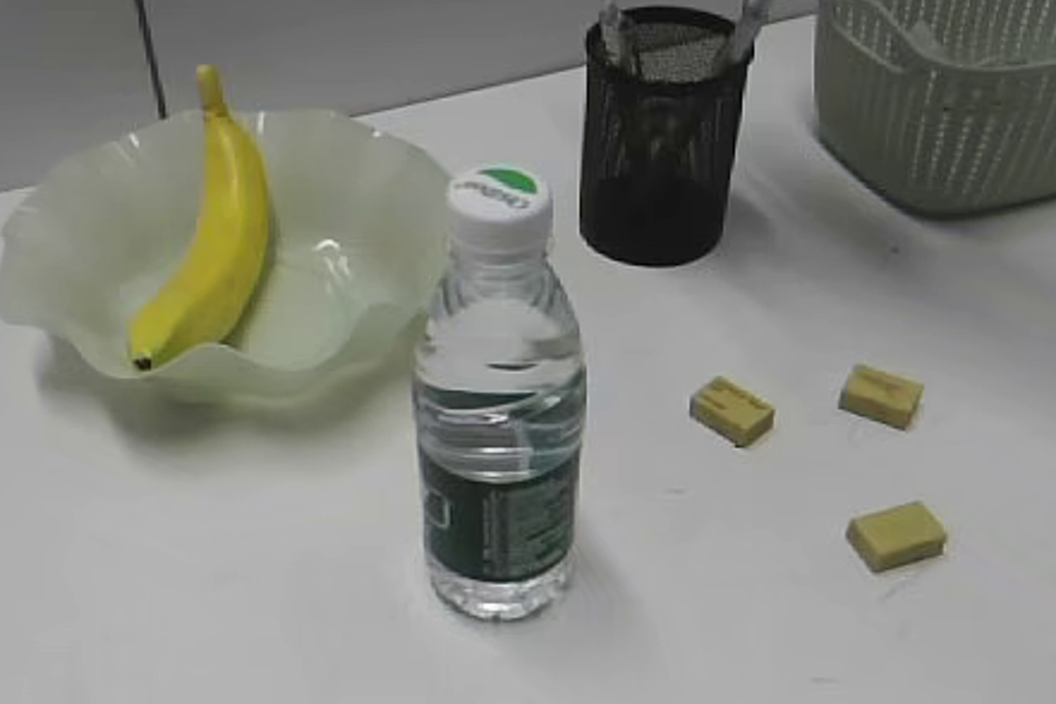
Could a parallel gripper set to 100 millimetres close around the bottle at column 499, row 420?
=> Yep
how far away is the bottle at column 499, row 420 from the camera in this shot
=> 0.376 metres
